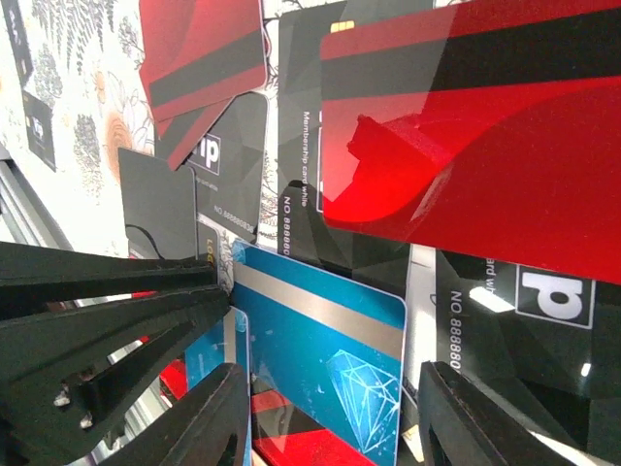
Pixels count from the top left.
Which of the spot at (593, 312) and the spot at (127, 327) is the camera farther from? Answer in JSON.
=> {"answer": "spot at (127, 327)"}
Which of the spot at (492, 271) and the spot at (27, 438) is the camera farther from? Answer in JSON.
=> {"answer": "spot at (27, 438)"}
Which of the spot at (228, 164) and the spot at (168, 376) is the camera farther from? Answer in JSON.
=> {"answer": "spot at (168, 376)"}
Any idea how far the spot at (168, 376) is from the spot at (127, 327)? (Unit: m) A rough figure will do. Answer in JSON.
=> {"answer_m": 0.12}
